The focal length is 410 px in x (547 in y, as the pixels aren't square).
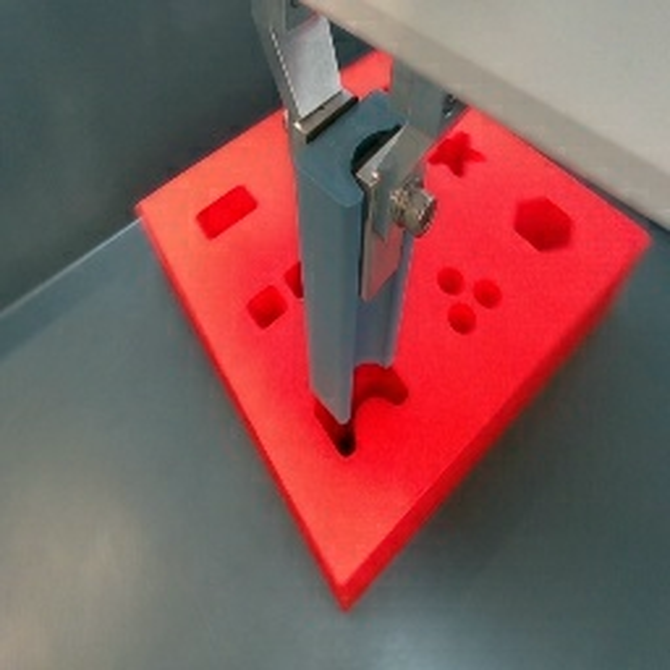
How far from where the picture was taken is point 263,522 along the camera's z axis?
223mm

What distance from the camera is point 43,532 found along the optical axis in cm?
22.8

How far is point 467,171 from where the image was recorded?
0.266 metres

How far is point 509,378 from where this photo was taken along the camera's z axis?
0.646 ft

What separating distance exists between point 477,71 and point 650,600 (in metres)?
0.222

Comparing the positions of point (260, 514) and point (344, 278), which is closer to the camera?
point (344, 278)

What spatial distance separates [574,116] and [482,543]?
189 mm

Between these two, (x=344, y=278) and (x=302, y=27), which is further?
(x=344, y=278)

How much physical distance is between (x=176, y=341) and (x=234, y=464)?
8.5cm

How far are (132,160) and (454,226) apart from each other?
0.253 meters

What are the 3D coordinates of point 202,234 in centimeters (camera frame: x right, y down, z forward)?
(-7.8, -4.7, 25.6)

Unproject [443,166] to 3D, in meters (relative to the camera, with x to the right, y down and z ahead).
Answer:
(0.077, -0.084, 0.269)

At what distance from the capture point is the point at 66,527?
229mm

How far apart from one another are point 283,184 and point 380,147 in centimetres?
15.7

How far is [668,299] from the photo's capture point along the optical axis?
27.1 centimetres

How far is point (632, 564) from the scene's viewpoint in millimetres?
202

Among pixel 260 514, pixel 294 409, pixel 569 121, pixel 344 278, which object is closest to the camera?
pixel 569 121

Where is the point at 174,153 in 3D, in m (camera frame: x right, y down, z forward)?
(-0.131, -0.116, 0.346)

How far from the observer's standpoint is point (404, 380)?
20.0cm

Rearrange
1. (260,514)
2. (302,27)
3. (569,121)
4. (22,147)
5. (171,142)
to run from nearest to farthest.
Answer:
(569,121) → (302,27) → (260,514) → (22,147) → (171,142)

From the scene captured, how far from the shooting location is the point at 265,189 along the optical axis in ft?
0.887

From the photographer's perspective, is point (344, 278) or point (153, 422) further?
point (153, 422)

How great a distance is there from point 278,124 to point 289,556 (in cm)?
22.3
